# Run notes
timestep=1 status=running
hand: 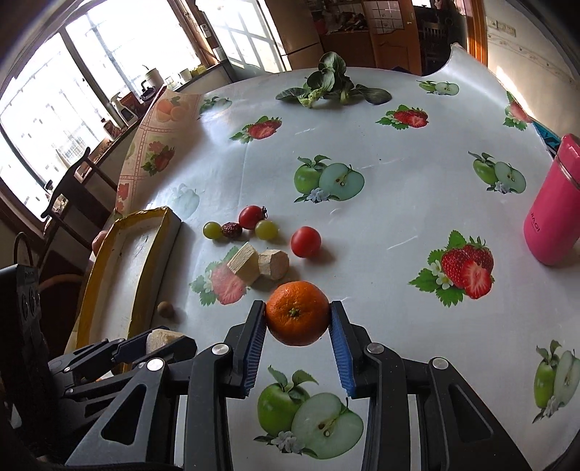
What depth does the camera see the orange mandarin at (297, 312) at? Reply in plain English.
Maybe 10.6 cm.
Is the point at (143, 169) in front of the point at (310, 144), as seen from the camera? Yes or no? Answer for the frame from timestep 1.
No
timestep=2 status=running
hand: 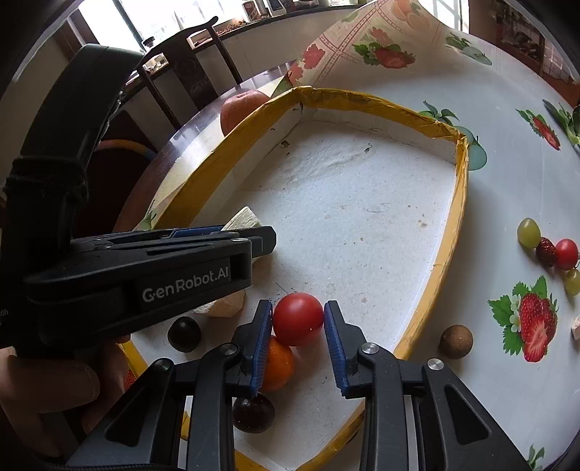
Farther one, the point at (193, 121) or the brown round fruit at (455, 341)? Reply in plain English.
The point at (193, 121) is further.
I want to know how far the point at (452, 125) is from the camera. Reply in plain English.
The depth is 16.9 cm.
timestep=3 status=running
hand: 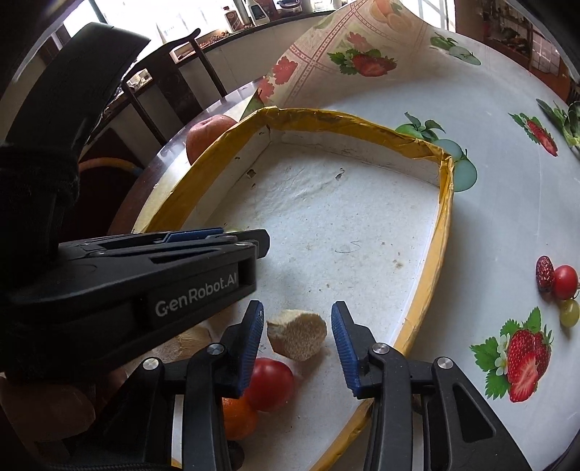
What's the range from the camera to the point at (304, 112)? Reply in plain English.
Approximately 17.3 cm.
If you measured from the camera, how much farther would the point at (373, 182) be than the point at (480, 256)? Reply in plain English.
4.7 cm, approximately.
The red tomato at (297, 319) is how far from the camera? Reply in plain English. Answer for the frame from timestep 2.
Looks like 11.3 cm.
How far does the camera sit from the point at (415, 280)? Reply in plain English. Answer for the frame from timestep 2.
Looks like 13.2 cm.
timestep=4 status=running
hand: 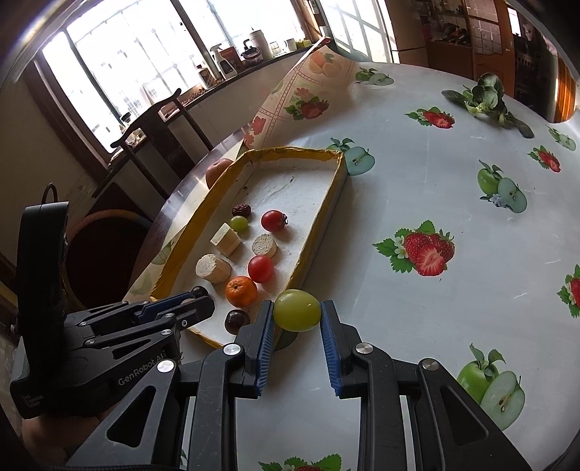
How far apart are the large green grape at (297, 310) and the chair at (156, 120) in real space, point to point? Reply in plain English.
It's about 120.4 cm.
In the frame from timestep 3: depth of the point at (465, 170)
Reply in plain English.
I'd say 14.9 cm.
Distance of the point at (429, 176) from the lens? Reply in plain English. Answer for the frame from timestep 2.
The camera is 16.2 cm from the point at (429, 176).
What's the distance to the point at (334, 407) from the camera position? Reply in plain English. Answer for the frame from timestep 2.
Approximately 11.0 cm.
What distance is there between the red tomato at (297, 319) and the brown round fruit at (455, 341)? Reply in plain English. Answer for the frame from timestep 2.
About 9.3 cm, straight-line.
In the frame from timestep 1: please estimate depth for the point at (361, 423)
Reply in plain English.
Maybe 12.9 cm.
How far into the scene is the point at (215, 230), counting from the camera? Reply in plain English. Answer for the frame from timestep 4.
It's about 33.5 cm away.
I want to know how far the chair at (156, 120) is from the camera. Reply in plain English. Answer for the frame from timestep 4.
I'd estimate 81.8 cm.
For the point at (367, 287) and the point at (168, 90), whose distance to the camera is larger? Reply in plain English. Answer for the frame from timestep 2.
The point at (168, 90) is farther.
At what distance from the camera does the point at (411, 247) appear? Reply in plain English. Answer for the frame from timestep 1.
About 19.7 cm from the camera.
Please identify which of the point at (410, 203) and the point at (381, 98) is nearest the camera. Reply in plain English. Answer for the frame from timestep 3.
Going with the point at (410, 203).
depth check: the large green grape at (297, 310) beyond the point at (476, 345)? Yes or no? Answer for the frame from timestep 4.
No
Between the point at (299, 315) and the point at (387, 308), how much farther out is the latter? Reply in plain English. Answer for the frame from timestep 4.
About 8.8 cm further away.
